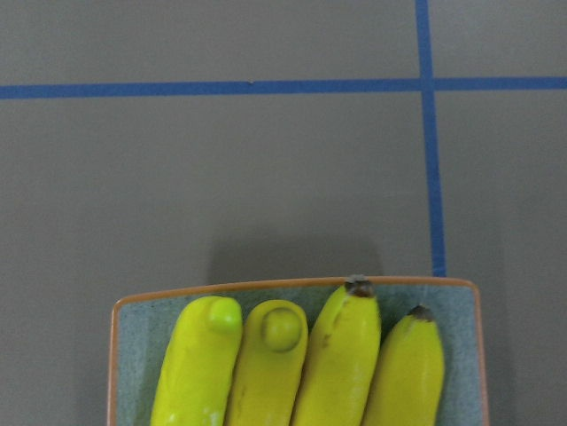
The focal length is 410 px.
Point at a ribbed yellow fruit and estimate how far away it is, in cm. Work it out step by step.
Pixel: (270, 359)
Edges: (238, 359), (301, 372)
Size in the image = sqrt((301 - 238)**2 + (372 - 359)**2) = 64 px
True size ~ 3.5 cm
Distance = focal length * true size / size in the image = 410 * 3.5 / 64 = 22.4 cm
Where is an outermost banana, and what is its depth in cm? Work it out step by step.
Pixel: (196, 376)
Edges: (165, 356), (232, 370)
Size in the image = sqrt((232 - 165)**2 + (370 - 356)**2) = 68 px
True size ~ 3.6 cm
Distance = focal length * true size / size in the image = 410 * 3.6 / 68 = 21.7 cm
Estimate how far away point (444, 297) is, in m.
0.241
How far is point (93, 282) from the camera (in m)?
0.290
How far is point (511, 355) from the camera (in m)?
0.301
